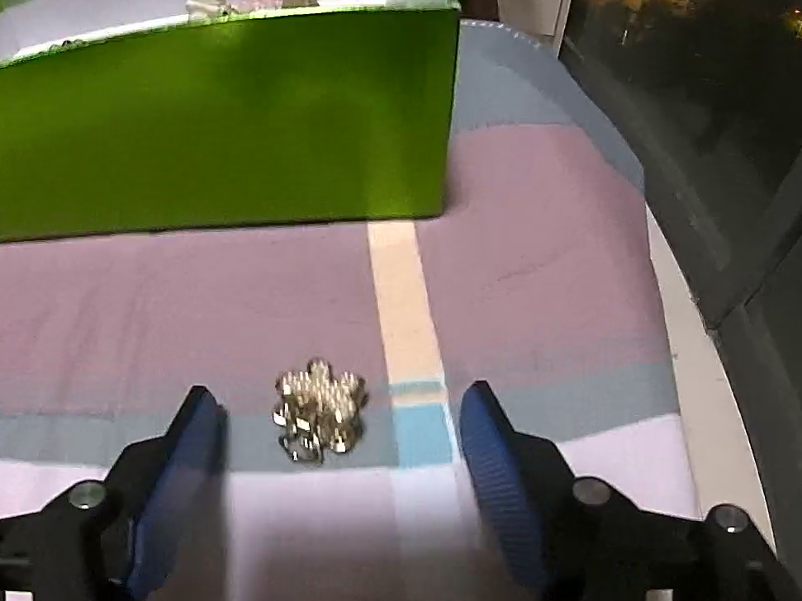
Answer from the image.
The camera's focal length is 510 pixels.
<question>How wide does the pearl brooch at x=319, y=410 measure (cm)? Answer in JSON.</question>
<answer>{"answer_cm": 2.1}</answer>
